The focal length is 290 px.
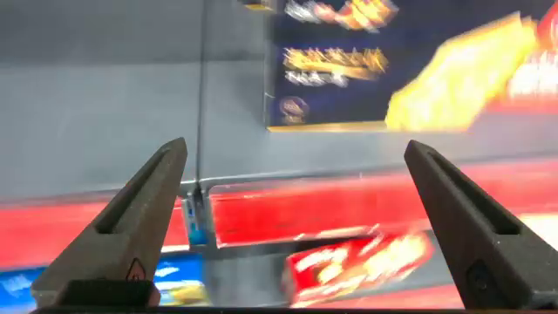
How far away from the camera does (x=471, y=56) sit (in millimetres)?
188

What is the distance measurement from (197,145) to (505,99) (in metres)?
0.24

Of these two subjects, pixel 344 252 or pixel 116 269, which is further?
pixel 344 252

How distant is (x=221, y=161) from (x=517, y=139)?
238 mm

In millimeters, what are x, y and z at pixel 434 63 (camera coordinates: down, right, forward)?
(-62, 105, 190)

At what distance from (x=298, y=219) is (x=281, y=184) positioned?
31mm

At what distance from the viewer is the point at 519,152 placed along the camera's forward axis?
0.731ft

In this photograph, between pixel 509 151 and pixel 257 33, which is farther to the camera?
pixel 257 33

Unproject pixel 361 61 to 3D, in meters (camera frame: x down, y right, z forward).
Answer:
(-0.061, 0.053, 0.183)

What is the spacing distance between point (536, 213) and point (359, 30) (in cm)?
21.4

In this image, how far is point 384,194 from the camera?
0.682ft

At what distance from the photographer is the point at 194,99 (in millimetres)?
239

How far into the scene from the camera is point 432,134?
231 mm

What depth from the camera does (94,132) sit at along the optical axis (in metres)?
0.21

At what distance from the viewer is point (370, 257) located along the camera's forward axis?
1.566ft

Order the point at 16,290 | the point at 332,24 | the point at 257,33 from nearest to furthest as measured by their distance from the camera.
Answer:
the point at 332,24 < the point at 257,33 < the point at 16,290

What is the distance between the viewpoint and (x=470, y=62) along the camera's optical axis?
19.2 cm

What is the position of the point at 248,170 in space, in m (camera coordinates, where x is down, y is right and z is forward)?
(0.010, -0.021, 0.200)

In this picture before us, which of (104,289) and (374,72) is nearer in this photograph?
(104,289)

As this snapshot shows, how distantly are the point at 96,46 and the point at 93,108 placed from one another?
85 millimetres

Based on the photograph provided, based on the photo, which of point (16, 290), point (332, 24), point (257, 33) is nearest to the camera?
point (332, 24)

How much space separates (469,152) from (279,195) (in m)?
0.15

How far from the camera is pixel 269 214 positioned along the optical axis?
20.0cm
